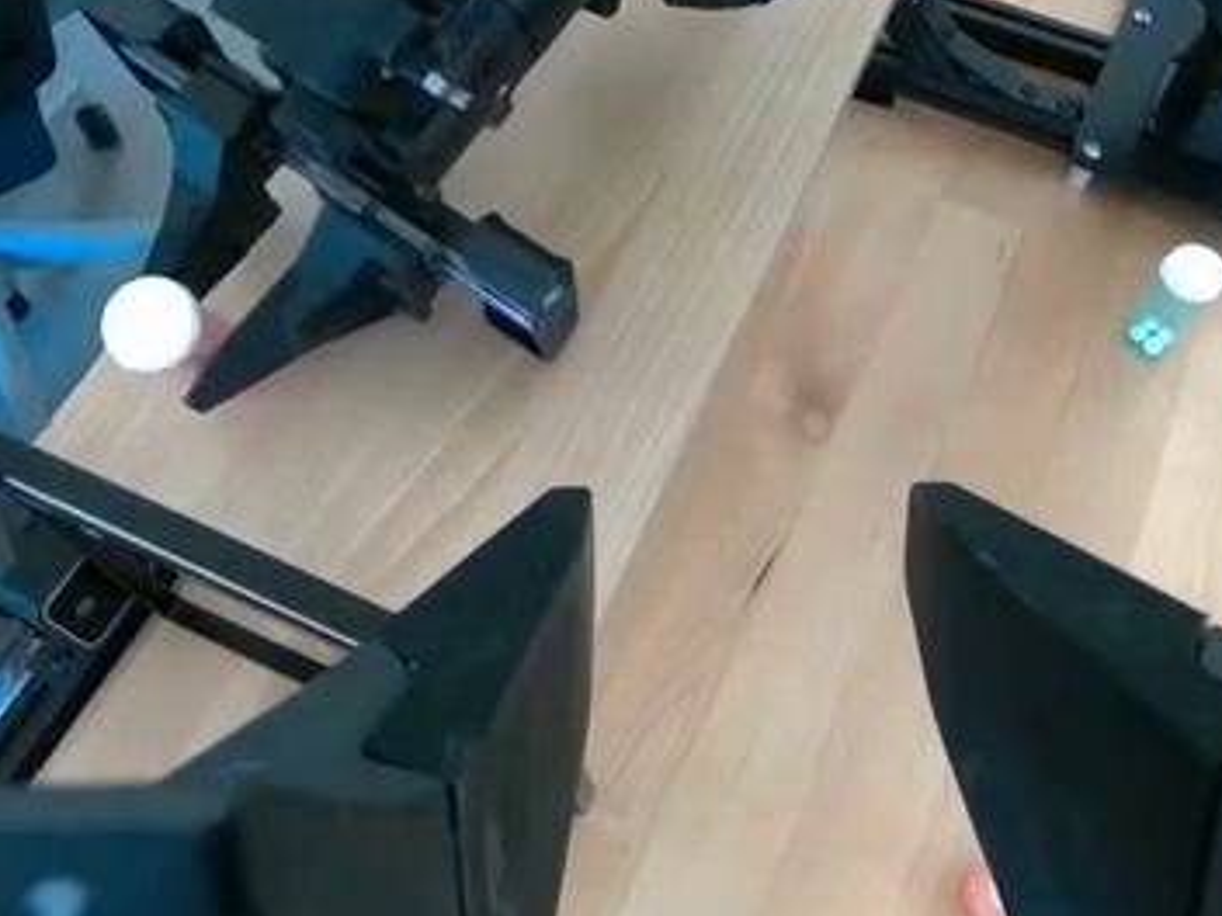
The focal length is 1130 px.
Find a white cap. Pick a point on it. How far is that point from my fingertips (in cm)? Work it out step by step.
Where the fingertips would meet: at (767, 538), depth ≈ 10.9 cm
White cap: at (151, 317), depth ≈ 32.9 cm
Ahead = object depth − fingertip depth = 32.9 − 10.9 = 22.0 cm
Right of the fingertips ≈ -16.0 cm
Down from the fingertips ≈ -2.7 cm
Straight-line distance = √(ahead² + right² + down²) = √(22.0² + (-16.0)² + (-2.7)²) = 27.3 cm
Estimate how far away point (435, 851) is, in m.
0.054
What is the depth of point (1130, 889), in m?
0.067
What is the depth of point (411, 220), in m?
0.347
